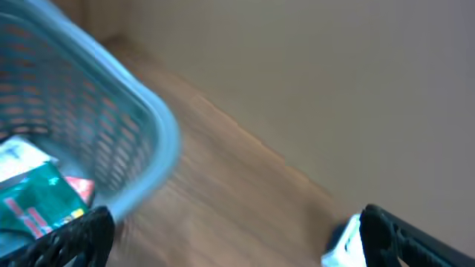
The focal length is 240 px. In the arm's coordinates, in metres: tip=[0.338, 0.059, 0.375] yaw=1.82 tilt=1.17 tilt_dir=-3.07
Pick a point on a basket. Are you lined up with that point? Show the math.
Basket: at (152, 126)
Where the gripper would land if lowered straight down: below the picture
Gap right in the picture ≈ -0.044 m
Gap up in the picture ≈ 0.130 m
Picture right, in the arm's axes = (cos(yaw), sin(yaw)) = (cos(1.82), sin(1.82)) = (-0.247, 0.969)
Picture up, in the arm's axes = (-sin(yaw), cos(yaw)) = (-0.969, -0.247)
Move = gap right × picture right + gap up × picture up = -0.044 × (-0.247, 0.969) + 0.130 × (-0.969, -0.247) = (-0.115, -0.075) m
Goal = tip + move = (0.338, 0.059) + (-0.115, -0.075) = (0.223, -0.016) m
Distance to move = √((-0.115)² + (-0.075)²) = 0.137 m
Lined up (within 0.02 m)? 0.137 ≥ 0.02, so no
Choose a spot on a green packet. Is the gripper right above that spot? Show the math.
Green packet: at (37, 199)
Where the gripper would land if lowered straight down: below the picture
Gap right in the picture ≈ -0.172 m
Gap up in the picture ≈ 0.103 m
Picture right, in the arm's axes = (cos(yaw), sin(yaw)) = (cos(1.82), sin(1.82)) = (-0.247, 0.969)
Picture up, in the arm's axes = (-sin(yaw), cos(yaw)) = (-0.969, -0.247)
Move = gap right × picture right + gap up × picture up = -0.172 × (-0.247, 0.969) + 0.103 × (-0.969, -0.247) = (-0.057, -0.192) m
Goal = tip + move = (0.338, 0.059) + (-0.057, -0.192) = (0.281, -0.133) m
Distance to move = √((-0.057)² + (-0.192)²) = 0.200 m
Lined up (within 0.02 m)? 0.200 ≥ 0.02, so no
